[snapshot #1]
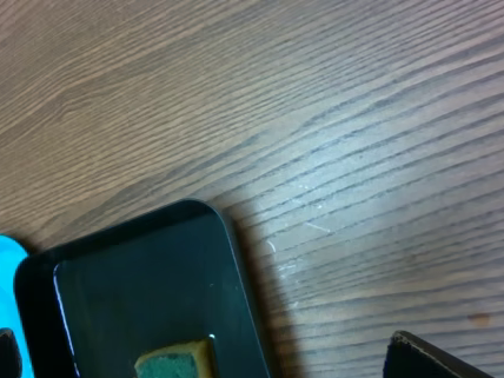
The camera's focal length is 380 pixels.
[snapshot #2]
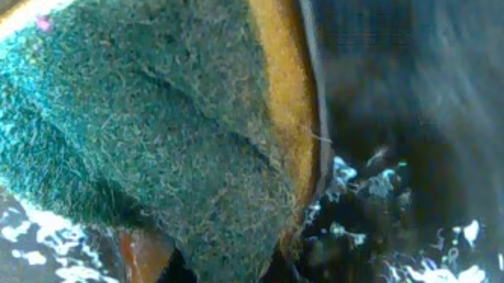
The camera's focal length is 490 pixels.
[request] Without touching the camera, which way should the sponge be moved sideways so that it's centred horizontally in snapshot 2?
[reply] right
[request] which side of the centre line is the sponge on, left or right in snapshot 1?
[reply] left
